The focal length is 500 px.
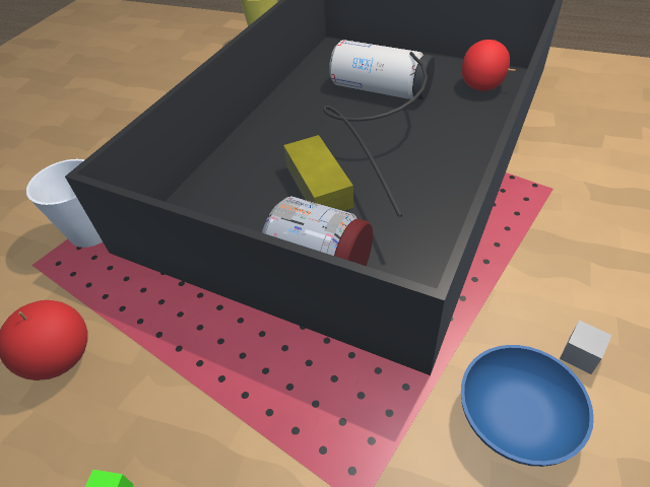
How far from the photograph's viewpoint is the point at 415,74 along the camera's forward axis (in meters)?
0.730

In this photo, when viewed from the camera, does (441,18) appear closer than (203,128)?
No

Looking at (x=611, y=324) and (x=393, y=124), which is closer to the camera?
(x=611, y=324)

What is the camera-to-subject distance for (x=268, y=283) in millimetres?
483

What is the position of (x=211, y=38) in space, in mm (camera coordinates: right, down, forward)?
(-222, -403, 980)

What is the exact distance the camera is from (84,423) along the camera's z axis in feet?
1.509

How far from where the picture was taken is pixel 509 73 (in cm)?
81.4

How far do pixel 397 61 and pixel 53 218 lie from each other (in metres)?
0.509

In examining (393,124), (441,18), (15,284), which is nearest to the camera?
(15,284)

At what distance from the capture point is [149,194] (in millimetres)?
627

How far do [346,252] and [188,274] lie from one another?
18.7 cm

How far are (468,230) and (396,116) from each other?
0.373 meters

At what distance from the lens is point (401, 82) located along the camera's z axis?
2.429ft

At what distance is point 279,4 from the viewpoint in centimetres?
77.2

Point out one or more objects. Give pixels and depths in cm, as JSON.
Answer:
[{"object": "block", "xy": [319, 174], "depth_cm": 61.5}, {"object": "bowl", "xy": [526, 405], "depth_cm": 44.0}, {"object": "jar", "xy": [380, 69], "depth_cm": 74.6}]

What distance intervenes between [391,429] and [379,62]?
532 millimetres

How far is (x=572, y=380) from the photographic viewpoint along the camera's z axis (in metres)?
0.429

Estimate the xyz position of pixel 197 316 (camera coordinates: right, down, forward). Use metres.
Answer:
(-0.136, 0.077, 0.533)
